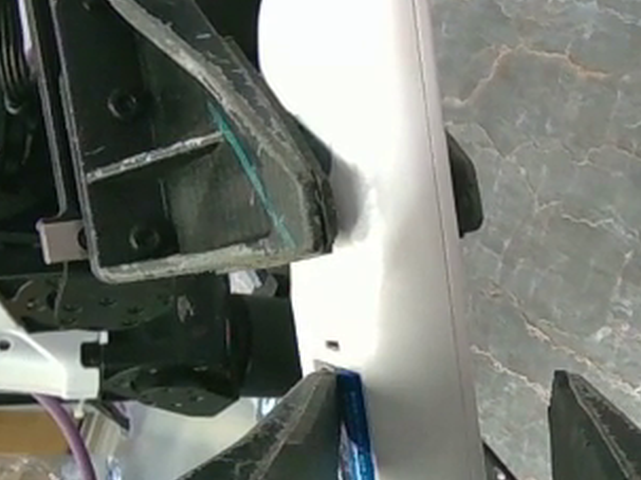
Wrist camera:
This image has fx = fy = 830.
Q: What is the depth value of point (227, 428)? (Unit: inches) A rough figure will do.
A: 25 in
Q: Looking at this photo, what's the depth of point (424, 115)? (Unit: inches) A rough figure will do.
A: 5 in
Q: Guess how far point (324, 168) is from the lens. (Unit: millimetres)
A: 140 mm
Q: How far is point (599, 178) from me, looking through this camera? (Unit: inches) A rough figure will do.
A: 14 in
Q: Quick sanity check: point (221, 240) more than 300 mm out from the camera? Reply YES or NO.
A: NO
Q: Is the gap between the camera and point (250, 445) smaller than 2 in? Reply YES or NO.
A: NO
